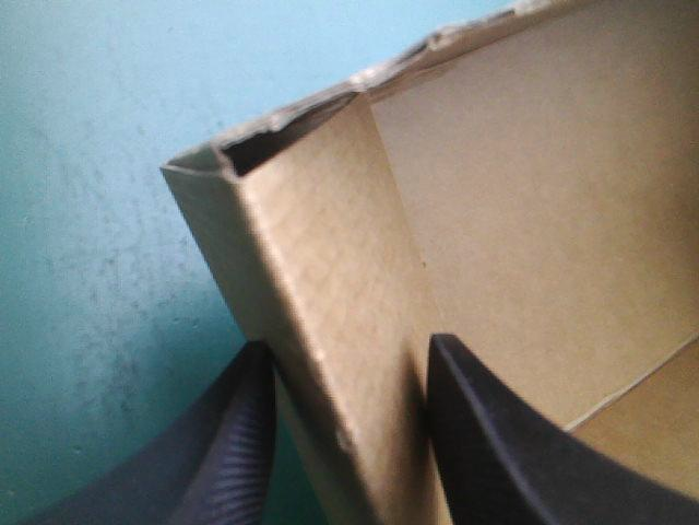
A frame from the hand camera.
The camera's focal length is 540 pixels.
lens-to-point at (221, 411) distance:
8.7cm
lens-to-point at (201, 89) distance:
34.8cm
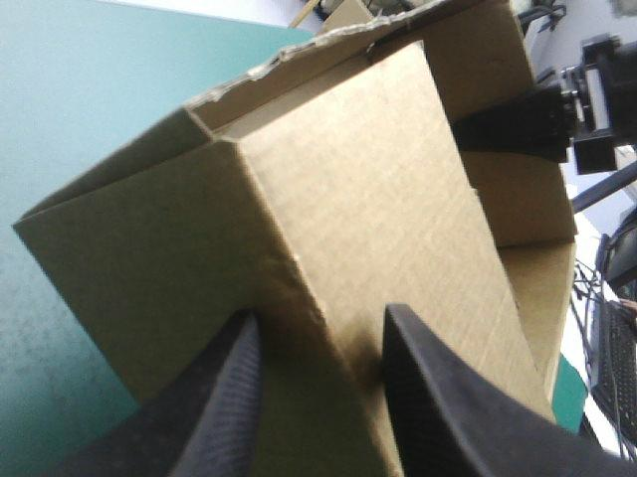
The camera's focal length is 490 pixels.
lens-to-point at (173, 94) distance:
54.3cm
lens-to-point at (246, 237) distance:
10.2cm
